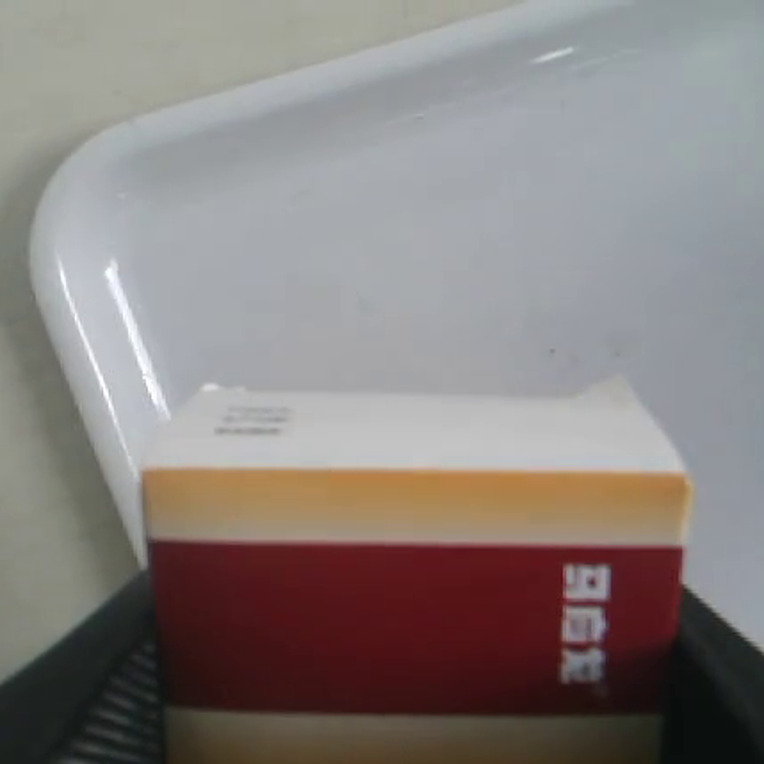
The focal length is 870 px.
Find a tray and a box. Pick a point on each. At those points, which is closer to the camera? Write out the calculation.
Tray: pixel (716, 200), depth ≈ 22.1 cm
Box: pixel (419, 595), depth ≈ 9.1 cm
Depths: 9.1 < 22.1
Closer: box
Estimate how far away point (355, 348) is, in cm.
21.1
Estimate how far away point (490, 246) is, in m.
0.21
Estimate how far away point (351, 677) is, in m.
0.09
